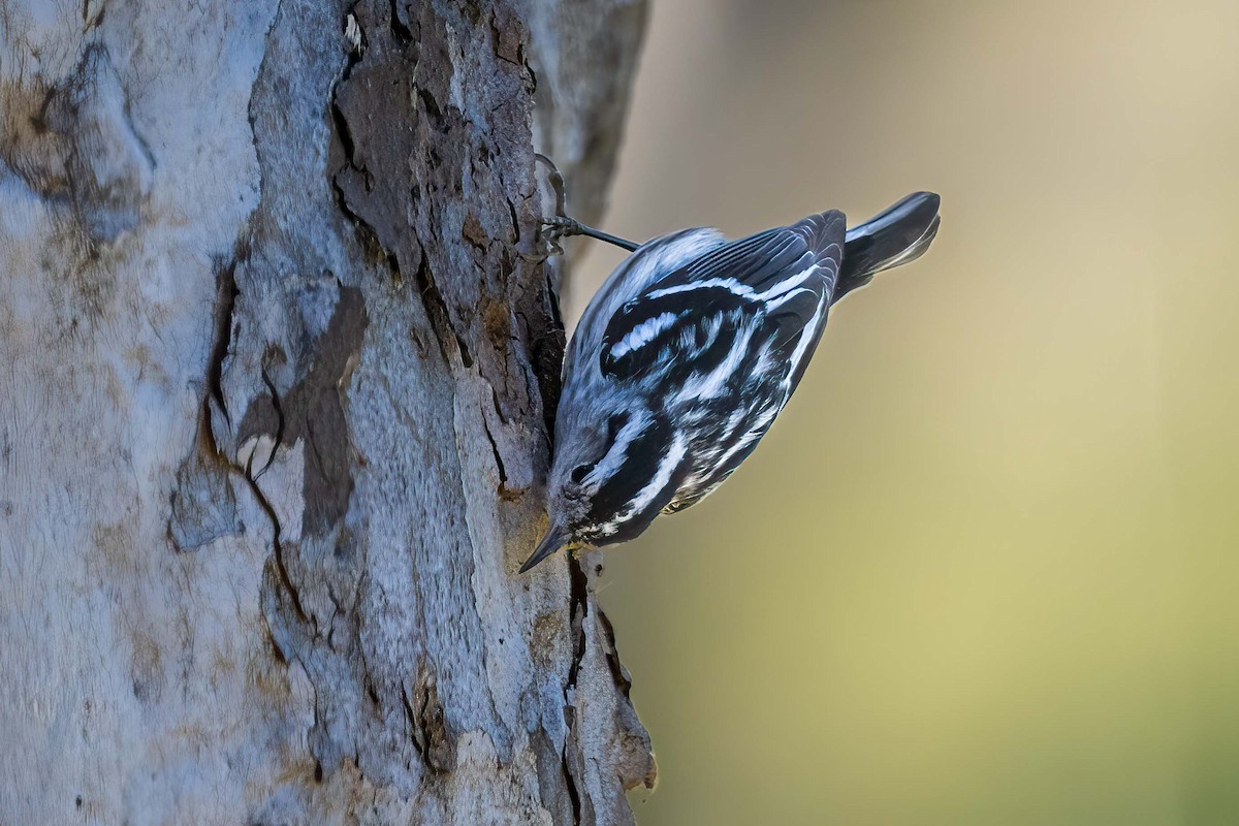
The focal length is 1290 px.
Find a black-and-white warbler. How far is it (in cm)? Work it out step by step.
Location: (699, 361)
Edge pixels: (525, 566), (933, 194)
Size in pixels = sqrt((933 - 525)**2 + (566 - 194)**2) = 552 px
Actual size ~ 10.8 cm
Distance from the camera = focal length * actual size / size in pixels = 1290 * 10.8 / 552 = 25.2 cm
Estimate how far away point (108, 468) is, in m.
0.18
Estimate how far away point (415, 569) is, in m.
0.20
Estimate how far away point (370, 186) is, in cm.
20.0
